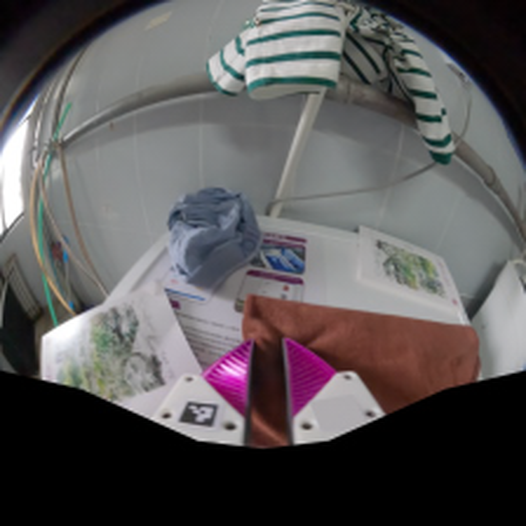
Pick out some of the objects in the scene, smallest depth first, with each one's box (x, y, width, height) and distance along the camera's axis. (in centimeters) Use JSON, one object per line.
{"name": "brown cloth", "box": [242, 296, 237, 153], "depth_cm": 16.0}
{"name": "paper with green painting", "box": [42, 291, 160, 125], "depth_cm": 16.2}
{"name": "metal pipe", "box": [270, 89, 56, 129], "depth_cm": 19.2}
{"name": "crumpled blue cloth", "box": [167, 188, 94, 101], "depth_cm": 27.9}
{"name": "paper with green painting", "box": [359, 228, 104, 82], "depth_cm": 31.2}

